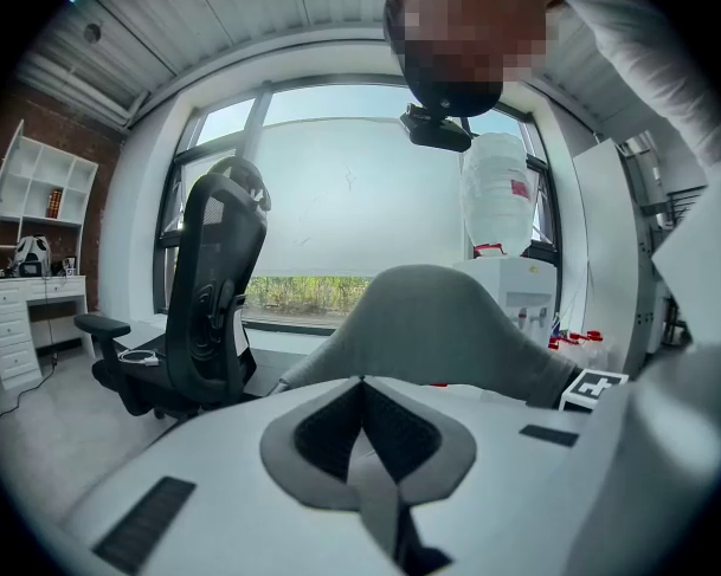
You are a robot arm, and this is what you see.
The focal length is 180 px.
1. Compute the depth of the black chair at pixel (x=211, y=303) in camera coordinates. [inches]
18.9 in
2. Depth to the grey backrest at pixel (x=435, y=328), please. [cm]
35.7 cm
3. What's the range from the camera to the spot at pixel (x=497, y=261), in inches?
16.9 in
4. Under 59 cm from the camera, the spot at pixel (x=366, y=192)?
No
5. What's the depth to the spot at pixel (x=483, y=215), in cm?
52.4 cm
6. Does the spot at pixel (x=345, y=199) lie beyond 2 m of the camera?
No
